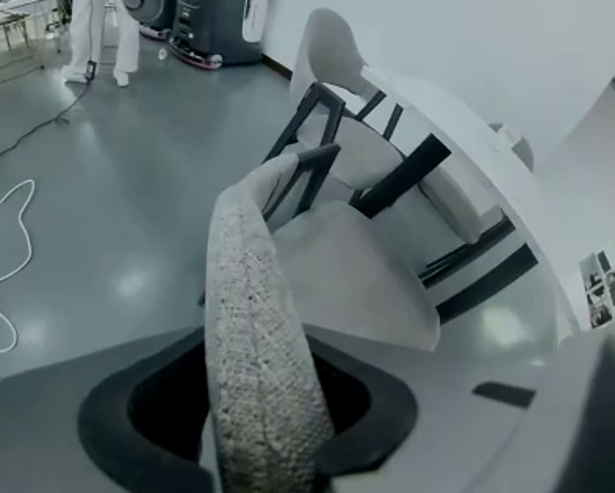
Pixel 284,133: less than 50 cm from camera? no
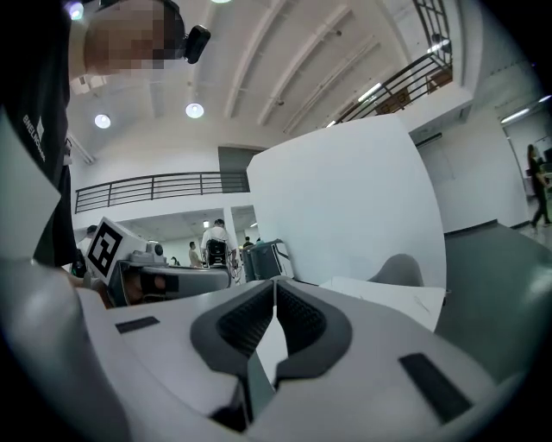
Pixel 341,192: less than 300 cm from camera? yes
